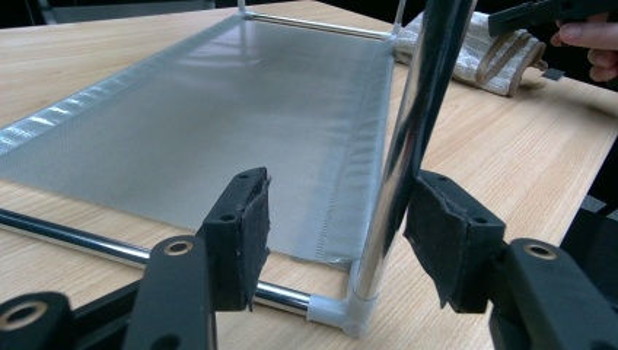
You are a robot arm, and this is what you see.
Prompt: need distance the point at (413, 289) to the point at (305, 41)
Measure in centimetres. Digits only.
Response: 40.4

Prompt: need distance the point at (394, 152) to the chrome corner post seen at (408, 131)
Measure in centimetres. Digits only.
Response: 0.7

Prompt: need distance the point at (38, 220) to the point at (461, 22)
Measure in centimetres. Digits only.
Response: 21.8

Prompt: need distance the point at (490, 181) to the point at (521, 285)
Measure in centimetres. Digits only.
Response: 20.7

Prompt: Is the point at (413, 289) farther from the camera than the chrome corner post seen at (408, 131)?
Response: yep

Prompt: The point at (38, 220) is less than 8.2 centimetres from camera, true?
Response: nope

